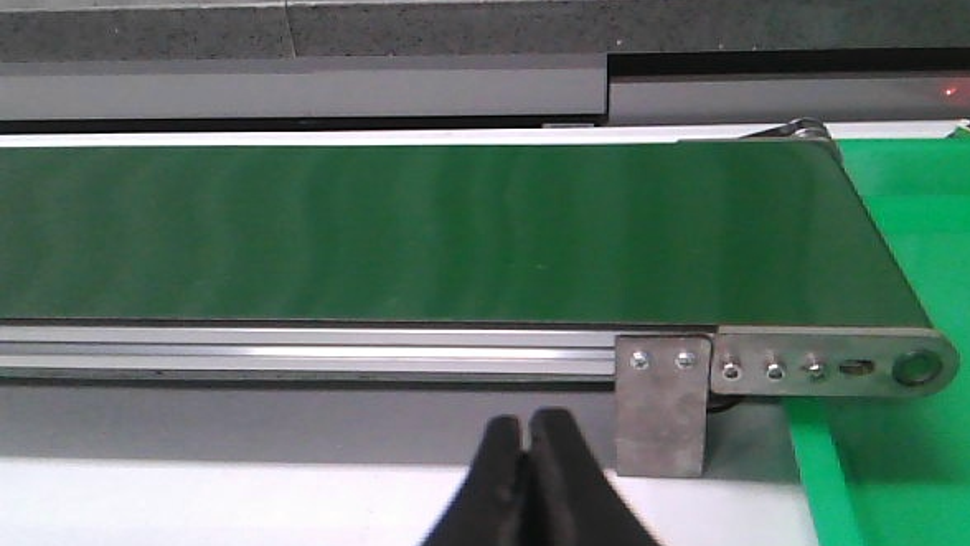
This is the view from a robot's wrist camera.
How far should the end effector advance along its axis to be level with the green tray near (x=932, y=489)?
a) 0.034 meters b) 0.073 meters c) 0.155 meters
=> c
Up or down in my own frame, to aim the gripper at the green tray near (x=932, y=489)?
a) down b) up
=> a
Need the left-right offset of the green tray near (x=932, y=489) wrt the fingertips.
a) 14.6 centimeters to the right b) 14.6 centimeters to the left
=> a
